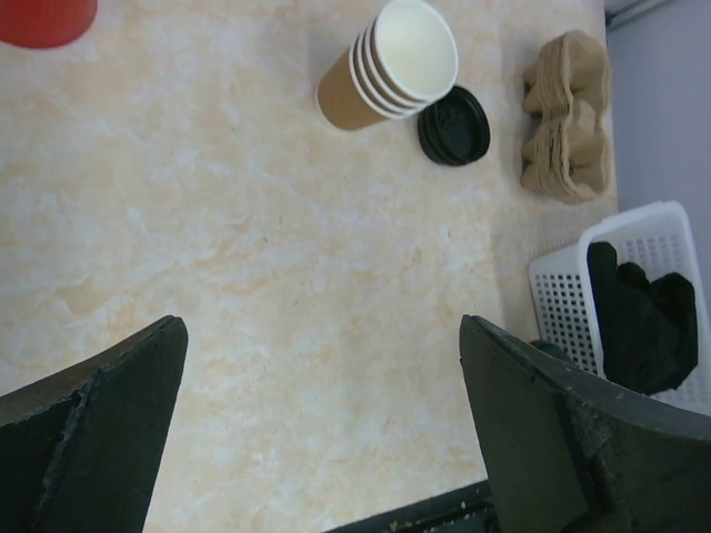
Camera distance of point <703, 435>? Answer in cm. The camera is 6.2 cm from point <703, 435>.
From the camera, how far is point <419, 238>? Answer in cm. Looks like 56.7 cm.
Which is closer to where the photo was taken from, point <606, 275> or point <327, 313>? I'd say point <327, 313>.
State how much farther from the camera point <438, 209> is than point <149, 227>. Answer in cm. I'd say 18.5 cm.
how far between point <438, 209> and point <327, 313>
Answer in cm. Close to 19.7 cm.
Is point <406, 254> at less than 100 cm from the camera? yep
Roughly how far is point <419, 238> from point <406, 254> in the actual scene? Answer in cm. The distance is about 2.8 cm.
